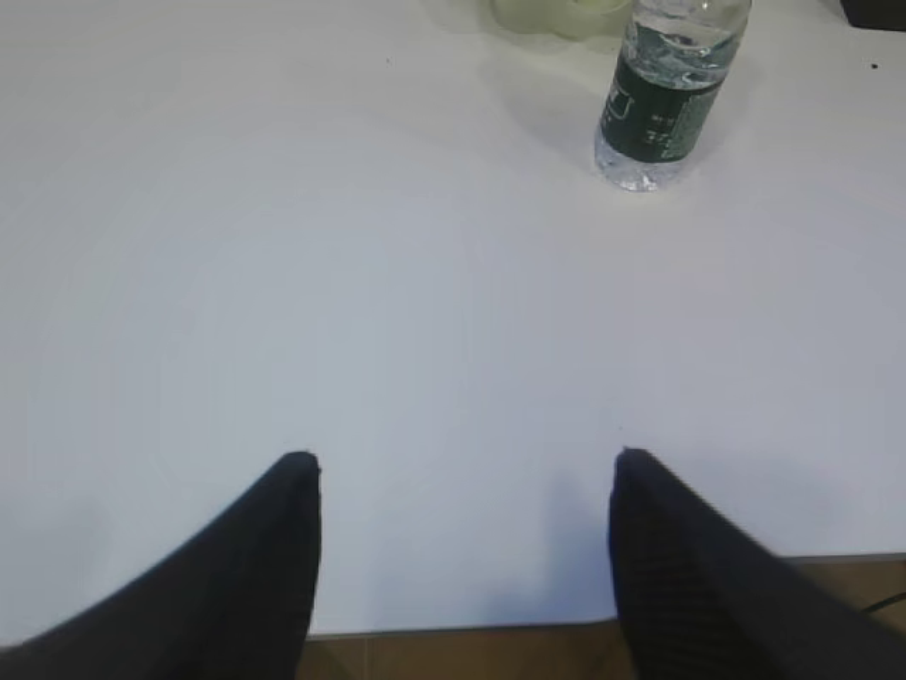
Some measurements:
Suppose you drive the end effector forward by 20 in. Would you still come up short of the bottle seen at (681, 43)? Yes or no?
Answer:
no
Please tell me how far I should go up or down in the end effector's frame to center on the bottle seen at (681, 43). Measure in inches. No need to be exact.
Answer:
3 up
From the wrist camera view, is the bottle seen at (681, 43) on the gripper's left side? Yes or no?
Answer:
no
